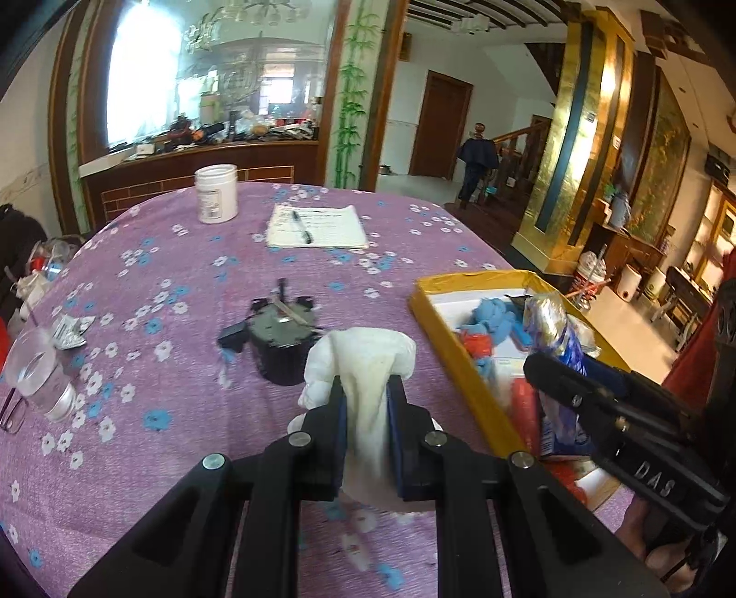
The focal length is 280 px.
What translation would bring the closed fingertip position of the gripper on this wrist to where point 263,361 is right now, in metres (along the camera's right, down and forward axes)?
(-0.089, 0.010, 0.100)

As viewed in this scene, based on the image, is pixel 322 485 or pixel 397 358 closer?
pixel 322 485

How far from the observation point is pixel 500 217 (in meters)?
2.727

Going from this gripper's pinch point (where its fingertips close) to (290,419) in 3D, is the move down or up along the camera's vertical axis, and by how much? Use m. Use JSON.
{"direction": "down", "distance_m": 0.056}

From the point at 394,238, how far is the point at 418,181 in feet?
14.326

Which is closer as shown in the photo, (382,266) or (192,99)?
(382,266)

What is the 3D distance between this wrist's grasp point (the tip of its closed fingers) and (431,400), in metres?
0.147

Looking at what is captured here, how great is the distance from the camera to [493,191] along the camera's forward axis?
3.074 metres

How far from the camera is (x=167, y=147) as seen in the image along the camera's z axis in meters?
0.853

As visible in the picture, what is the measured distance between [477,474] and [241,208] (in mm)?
631

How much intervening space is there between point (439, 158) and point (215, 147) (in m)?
4.641

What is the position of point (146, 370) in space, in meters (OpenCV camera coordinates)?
(-0.226, 0.061, 0.219)

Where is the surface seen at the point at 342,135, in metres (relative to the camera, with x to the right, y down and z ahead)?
(-0.121, -0.857, 1.195)

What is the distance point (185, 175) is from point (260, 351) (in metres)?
1.151

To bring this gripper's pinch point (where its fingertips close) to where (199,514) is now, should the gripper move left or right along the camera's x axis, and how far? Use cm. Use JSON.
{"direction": "left", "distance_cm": 3.9}

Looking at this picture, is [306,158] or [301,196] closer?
[301,196]

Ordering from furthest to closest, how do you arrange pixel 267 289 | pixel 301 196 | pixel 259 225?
1. pixel 301 196
2. pixel 259 225
3. pixel 267 289

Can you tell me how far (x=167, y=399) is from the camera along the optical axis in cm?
20.4

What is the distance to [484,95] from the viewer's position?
376.8cm

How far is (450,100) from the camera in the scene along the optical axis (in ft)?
12.627

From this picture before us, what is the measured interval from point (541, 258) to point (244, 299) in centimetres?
222.4

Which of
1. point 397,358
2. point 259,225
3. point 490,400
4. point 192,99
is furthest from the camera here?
point 192,99

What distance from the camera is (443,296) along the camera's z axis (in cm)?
37.0

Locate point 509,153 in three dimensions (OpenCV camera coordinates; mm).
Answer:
(1768, -1938, 2791)

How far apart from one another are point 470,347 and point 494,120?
18.802 feet

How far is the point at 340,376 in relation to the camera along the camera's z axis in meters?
0.115

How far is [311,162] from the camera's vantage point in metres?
1.115
